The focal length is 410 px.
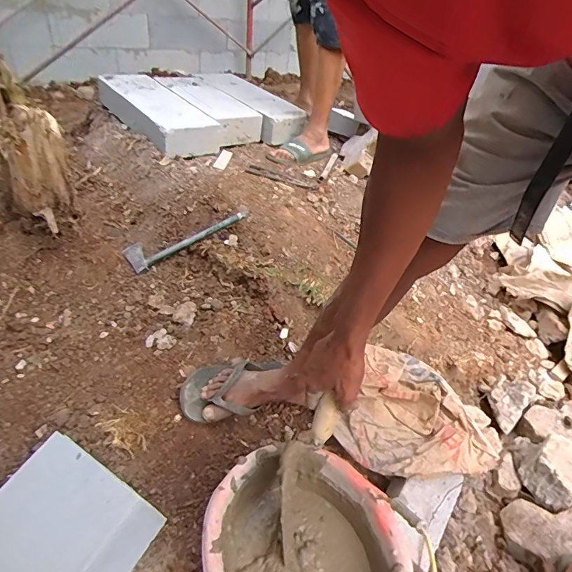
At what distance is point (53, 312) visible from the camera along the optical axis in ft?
2.98

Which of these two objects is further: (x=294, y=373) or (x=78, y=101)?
(x=78, y=101)

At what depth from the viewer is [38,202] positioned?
0.95 metres

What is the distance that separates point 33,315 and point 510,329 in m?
1.23

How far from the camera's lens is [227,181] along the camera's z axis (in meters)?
1.20

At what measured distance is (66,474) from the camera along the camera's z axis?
56.1 centimetres

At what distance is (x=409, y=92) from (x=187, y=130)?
3.611 ft

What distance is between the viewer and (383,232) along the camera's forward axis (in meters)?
0.47

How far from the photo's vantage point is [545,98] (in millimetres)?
466

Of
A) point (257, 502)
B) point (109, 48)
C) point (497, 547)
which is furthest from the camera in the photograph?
point (109, 48)

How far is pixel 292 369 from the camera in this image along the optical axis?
826mm

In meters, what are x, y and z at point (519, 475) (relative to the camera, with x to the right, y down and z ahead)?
(0.497, 0.403, 0.865)

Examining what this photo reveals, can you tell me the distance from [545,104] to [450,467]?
630 mm

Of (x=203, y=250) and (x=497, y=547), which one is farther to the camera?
(x=203, y=250)

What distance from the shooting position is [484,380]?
102.3 cm

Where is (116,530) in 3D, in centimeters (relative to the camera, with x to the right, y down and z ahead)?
(-21.4, 30.9, 51.3)

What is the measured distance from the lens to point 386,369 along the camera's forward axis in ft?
2.98

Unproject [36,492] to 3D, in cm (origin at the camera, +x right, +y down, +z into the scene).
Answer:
(-33.1, 27.4, 53.9)

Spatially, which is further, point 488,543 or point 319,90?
point 319,90

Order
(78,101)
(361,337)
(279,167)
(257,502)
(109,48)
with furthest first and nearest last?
(109,48)
(78,101)
(279,167)
(257,502)
(361,337)

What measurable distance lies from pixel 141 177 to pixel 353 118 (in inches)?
33.85

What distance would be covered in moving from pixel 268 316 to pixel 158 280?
285mm

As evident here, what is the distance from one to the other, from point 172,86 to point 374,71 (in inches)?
54.19
